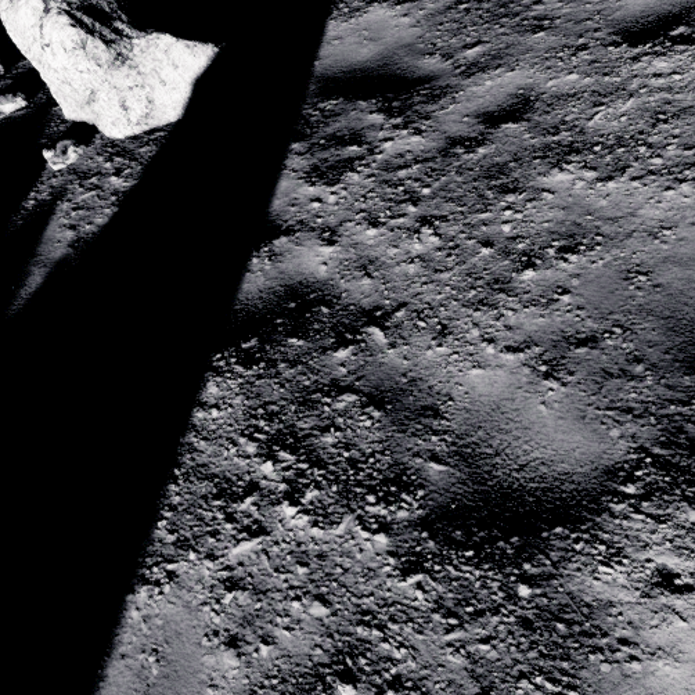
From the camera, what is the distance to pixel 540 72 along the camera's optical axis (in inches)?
143

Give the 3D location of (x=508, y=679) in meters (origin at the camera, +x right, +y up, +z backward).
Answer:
(0.74, -1.51, -2.08)

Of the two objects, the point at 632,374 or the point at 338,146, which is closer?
the point at 632,374

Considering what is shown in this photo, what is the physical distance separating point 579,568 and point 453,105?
3.60m

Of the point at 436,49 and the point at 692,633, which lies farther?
the point at 436,49

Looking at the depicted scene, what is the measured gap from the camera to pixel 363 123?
407 cm

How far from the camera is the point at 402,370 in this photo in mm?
2891

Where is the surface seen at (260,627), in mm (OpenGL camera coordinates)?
(-456, -1484, -2455)

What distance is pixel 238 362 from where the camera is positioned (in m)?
3.25

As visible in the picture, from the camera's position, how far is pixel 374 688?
2.20 m

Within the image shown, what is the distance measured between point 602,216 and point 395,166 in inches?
66.1

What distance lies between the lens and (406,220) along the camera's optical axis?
341 cm

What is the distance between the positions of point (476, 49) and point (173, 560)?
4.87 meters

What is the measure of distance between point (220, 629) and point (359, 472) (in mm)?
1102

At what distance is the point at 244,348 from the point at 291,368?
44 cm

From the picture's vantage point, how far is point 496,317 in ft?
9.28

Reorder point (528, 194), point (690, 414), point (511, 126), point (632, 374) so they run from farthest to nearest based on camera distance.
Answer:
point (511, 126), point (528, 194), point (632, 374), point (690, 414)

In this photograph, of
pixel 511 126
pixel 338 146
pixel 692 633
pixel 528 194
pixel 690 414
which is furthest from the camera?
pixel 338 146

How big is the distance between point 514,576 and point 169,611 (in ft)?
6.26

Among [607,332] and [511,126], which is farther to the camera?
[511,126]

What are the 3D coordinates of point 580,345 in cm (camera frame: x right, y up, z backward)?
(138, 2, -258)

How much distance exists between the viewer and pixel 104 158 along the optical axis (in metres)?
5.03

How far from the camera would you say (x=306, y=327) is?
326 centimetres
